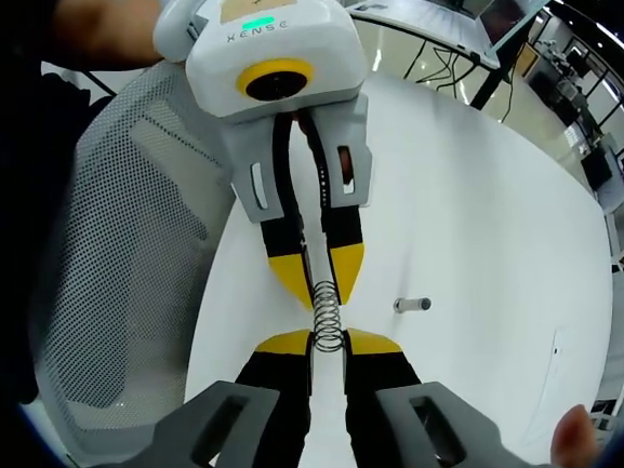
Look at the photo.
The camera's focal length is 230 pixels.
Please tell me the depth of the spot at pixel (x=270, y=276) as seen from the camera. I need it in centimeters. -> 23.4
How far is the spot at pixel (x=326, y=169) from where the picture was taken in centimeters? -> 12.4
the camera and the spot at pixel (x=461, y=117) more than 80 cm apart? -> no
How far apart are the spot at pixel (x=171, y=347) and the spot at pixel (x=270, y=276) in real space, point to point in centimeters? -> 16.7
